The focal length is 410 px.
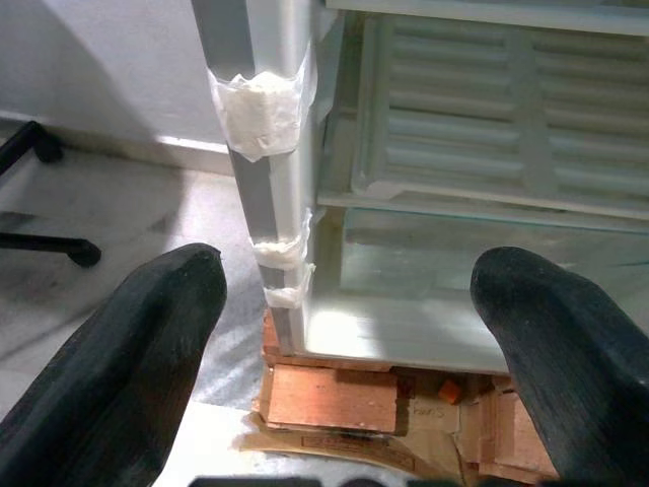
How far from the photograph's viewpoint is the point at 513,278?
0.09 metres

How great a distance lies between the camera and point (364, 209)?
348 millimetres

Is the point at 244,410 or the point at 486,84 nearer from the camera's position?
the point at 486,84

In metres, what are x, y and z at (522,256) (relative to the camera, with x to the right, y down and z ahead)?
(0.042, 0.003, 0.089)

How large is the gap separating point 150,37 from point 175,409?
2.427ft

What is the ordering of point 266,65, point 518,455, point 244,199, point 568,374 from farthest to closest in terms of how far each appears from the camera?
1. point 518,455
2. point 244,199
3. point 266,65
4. point 568,374

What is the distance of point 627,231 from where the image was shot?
34.1 centimetres

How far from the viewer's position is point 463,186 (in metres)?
0.33

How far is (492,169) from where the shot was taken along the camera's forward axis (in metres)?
0.34

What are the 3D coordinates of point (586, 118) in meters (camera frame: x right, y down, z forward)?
(0.229, -0.111, 0.365)

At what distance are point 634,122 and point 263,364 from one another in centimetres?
62.8

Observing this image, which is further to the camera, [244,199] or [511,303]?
[244,199]

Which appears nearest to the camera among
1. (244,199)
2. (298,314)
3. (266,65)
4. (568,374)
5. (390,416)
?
(568,374)

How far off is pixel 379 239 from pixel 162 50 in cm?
53.6

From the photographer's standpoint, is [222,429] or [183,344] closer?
[183,344]

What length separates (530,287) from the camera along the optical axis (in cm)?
8.0

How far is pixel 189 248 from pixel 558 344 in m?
0.08

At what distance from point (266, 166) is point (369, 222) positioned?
19.5 centimetres

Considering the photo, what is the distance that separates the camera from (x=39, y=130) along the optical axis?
0.88m

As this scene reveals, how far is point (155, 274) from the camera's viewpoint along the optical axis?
7.6cm

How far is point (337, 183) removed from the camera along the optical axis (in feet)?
1.13

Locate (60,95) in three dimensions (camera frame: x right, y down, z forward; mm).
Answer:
(-525, -289, 807)

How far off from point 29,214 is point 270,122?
3.043 ft
